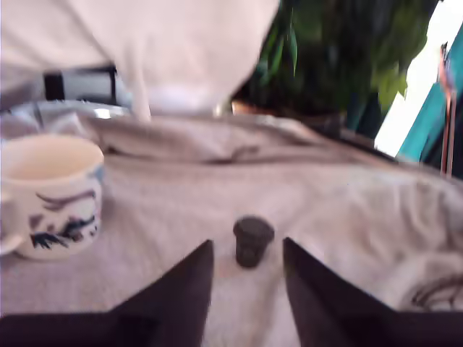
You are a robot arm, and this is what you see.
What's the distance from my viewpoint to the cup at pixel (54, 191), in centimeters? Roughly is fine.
23 cm.
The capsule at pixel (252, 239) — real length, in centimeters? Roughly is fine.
4 cm.
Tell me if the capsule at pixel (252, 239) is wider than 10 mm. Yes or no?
Yes.
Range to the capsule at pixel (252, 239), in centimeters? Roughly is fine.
27 cm.
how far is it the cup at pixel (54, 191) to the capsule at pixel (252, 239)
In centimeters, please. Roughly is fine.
15 cm.
